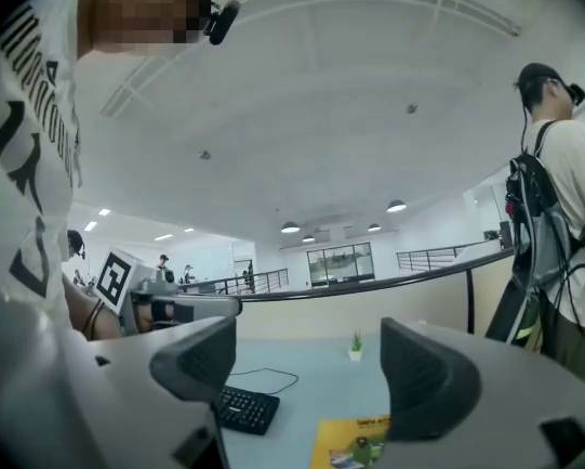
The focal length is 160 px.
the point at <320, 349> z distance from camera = 68 cm
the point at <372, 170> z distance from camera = 398 cm
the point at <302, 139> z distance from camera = 292 cm
